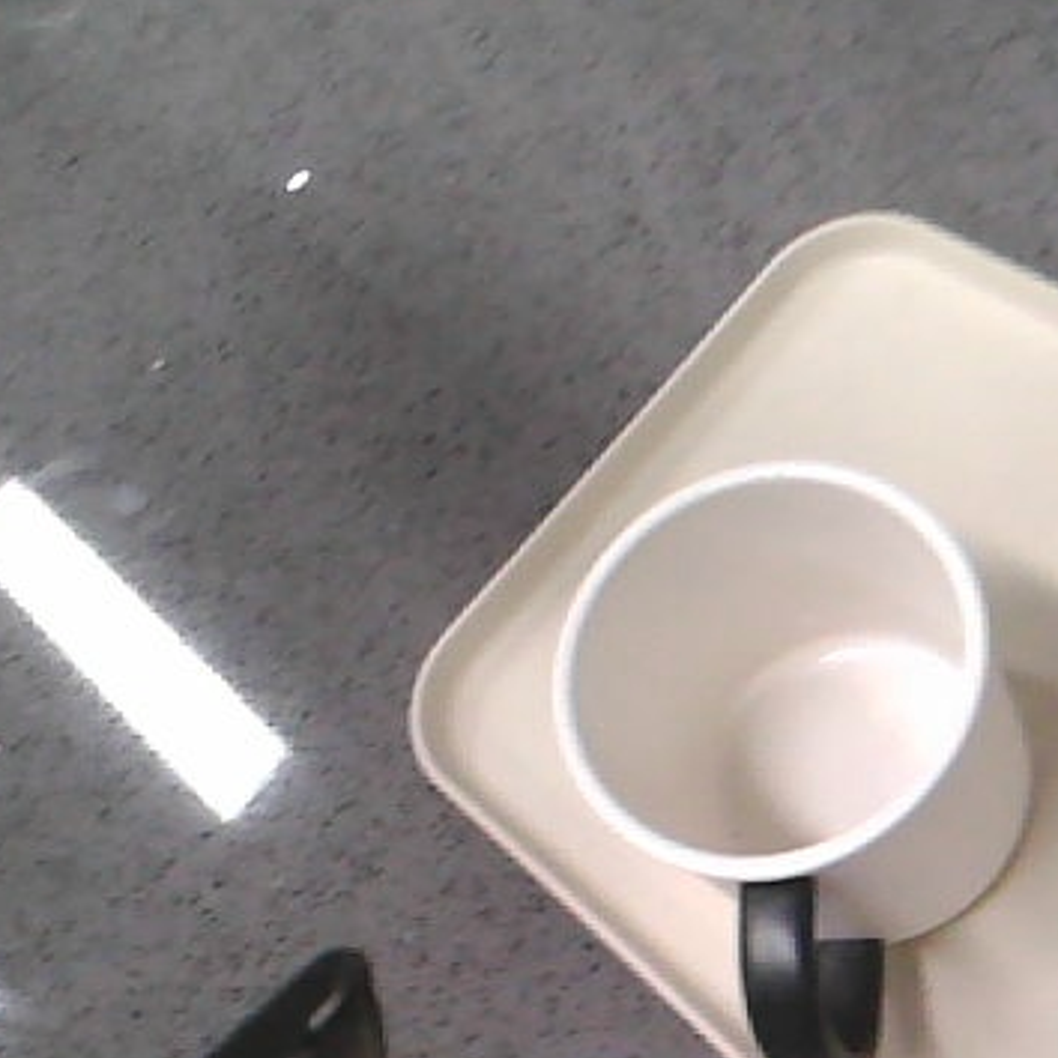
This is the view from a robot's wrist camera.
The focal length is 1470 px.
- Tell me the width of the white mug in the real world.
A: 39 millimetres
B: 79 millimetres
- B: 79 millimetres
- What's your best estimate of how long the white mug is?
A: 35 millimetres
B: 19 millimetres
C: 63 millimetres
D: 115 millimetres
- D: 115 millimetres
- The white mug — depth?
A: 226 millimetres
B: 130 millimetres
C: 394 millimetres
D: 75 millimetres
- C: 394 millimetres
